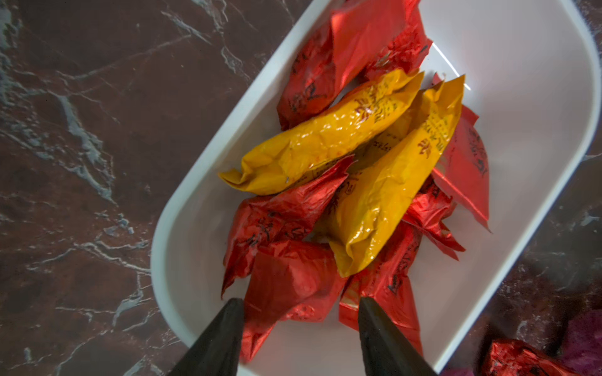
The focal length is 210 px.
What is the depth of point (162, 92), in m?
0.141
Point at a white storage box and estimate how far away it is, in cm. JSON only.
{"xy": [521, 47], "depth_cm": 13.5}
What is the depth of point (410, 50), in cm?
13.6
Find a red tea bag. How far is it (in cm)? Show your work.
Pixel: (281, 217)
Edge pixels: (226, 253), (350, 165)
Size in the image = √((350 − 226)² + (253 − 165)²) = 152 px
Real size ≈ 7.5 cm
Distance from the camera = focal length × real size / size in the image = 210 × 7.5 / 152 = 10.4 cm
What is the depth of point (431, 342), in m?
0.128
